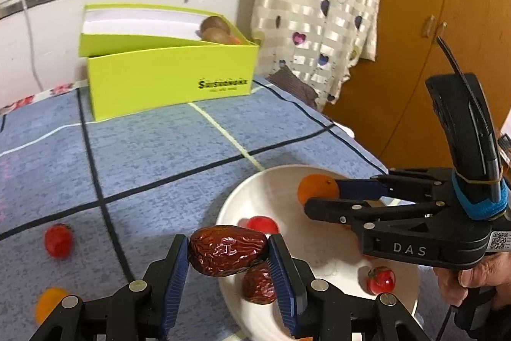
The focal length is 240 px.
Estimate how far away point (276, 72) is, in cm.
65.8
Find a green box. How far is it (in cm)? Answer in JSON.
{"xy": [135, 73], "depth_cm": 27.6}
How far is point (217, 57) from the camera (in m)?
0.323
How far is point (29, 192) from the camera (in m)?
0.185
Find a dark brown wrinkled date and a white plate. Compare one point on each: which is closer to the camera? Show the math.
Dark brown wrinkled date: pixel (222, 249), depth ≈ 10.5 cm
White plate: pixel (328, 246), depth ≈ 19.3 cm
Depths: 10.5 < 19.3
Closer to the camera: dark brown wrinkled date
